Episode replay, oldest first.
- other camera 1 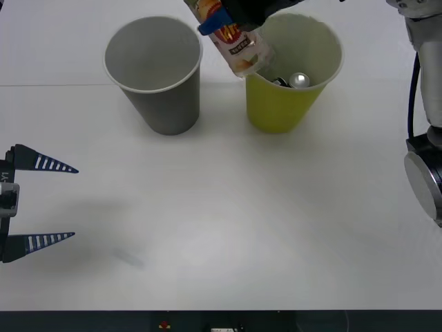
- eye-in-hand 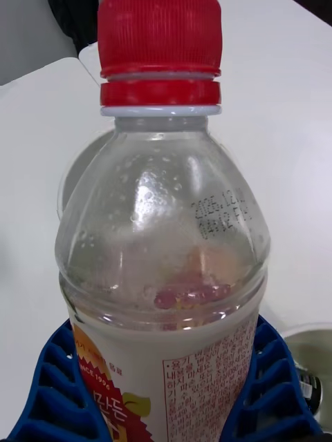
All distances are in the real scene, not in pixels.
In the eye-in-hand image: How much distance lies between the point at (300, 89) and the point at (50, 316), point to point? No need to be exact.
Best guess: 29 inches.
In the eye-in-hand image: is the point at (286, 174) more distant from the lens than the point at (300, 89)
no
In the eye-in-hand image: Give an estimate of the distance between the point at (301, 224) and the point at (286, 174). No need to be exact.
I'd say 4 inches.
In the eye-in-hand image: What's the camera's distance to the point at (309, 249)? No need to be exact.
That's 19 inches.
